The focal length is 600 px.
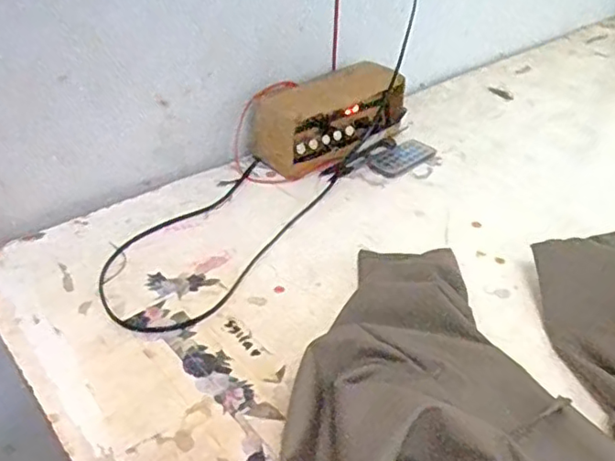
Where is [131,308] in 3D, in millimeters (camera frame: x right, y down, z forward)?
(-148, 66, 504)

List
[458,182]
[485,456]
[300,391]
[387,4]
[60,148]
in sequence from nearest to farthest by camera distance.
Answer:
[485,456] < [300,391] < [60,148] < [458,182] < [387,4]

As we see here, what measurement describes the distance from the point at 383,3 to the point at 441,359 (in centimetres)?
47.7

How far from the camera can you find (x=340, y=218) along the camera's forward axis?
23.82 inches

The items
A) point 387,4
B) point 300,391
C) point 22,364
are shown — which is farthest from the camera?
point 387,4

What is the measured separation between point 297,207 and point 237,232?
7.4 cm

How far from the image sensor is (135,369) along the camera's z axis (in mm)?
454

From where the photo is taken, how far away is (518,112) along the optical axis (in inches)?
31.75

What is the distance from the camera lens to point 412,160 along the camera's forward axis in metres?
0.693

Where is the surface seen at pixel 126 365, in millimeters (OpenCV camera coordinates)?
(-138, 103, 457)

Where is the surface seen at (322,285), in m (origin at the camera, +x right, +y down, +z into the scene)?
(0.013, 0.049, 0.530)

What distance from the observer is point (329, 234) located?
23.01 inches

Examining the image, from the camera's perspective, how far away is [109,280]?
52.7 centimetres

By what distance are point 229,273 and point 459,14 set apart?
0.532m

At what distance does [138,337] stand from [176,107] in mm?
264

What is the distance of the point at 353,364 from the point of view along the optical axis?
0.424m

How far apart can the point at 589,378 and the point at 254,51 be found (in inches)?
18.03

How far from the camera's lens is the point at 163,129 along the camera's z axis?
639 millimetres

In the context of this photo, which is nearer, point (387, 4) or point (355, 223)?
point (355, 223)

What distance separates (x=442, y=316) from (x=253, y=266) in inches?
6.97

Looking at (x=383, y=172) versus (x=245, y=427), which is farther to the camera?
(x=383, y=172)

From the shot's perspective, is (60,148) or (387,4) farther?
(387,4)

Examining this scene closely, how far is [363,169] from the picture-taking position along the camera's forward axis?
67.3 cm
